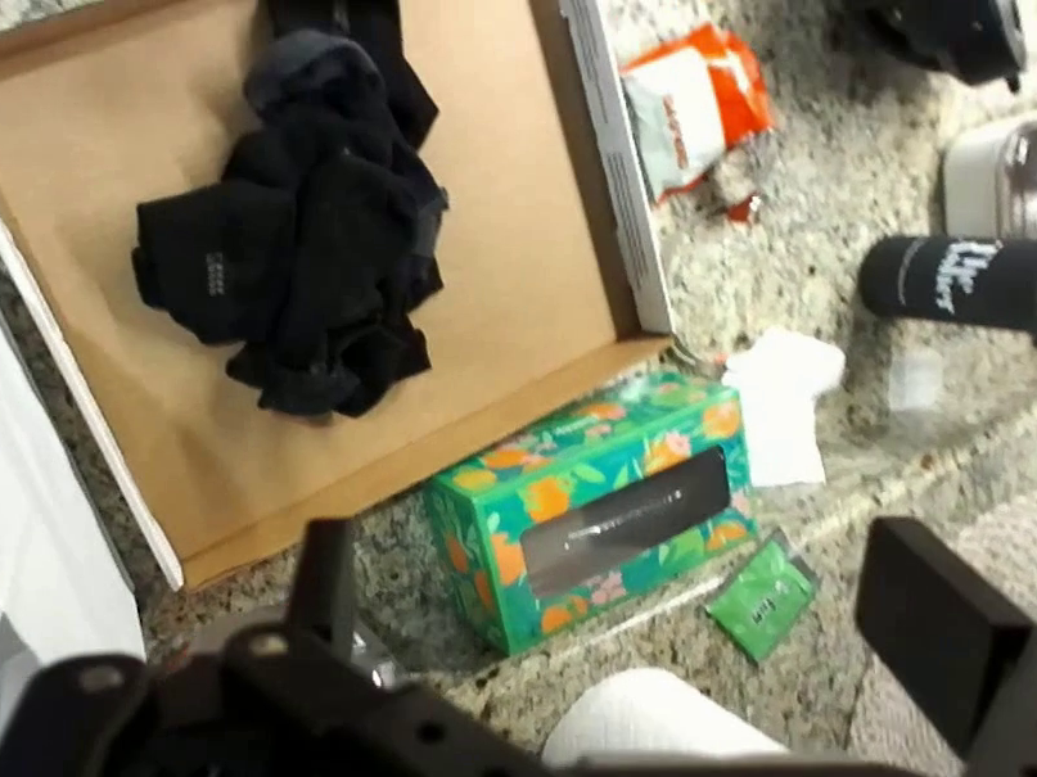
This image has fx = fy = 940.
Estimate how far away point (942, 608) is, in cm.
13.7
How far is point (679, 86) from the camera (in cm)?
65.3
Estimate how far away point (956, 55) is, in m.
0.66
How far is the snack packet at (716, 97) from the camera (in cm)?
63.6
